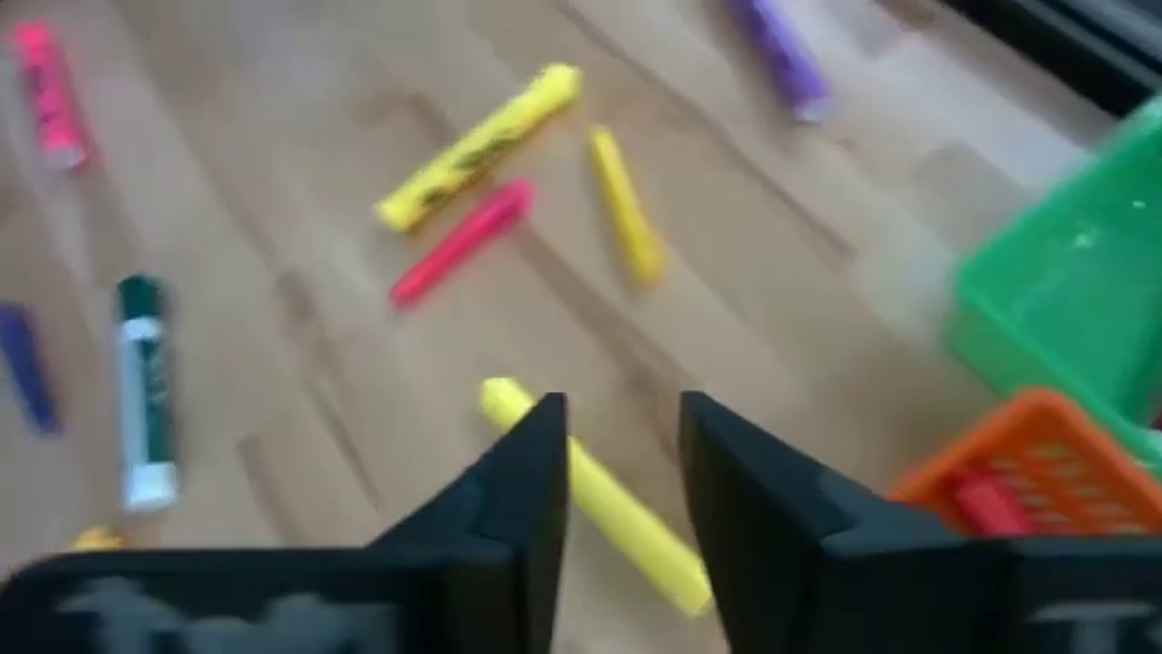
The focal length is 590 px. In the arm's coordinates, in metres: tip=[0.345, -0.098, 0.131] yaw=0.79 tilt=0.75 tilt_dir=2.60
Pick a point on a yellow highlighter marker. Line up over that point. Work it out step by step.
Yellow highlighter marker: pixel (600, 500)
Where the gripper would land: (678, 489)
Offset right in the image ≈ -0.029 m
Offset up in the image ≈ -0.005 m
Image right, in the arm's axes = (cos(yaw), sin(yaw)) = (cos(0.79), sin(0.79)) = (0.704, 0.710)
Image up, in the arm's axes = (-sin(yaw), cos(yaw)) = (-0.710, 0.704)
Move = offset right × image right + offset up × image up = -0.029 × (0.704, 0.710) + (-0.005) × (-0.710, 0.704) = (-0.017, -0.024) m
Goal = tip + move = (0.345, -0.098) + (-0.017, -0.024) = (0.328, -0.122) m
Distance to move = √((-0.017)² + (-0.024)²) = 0.029 m
Already lined up (within 0.02 m)? 0.029 ≥ 0.02, so no
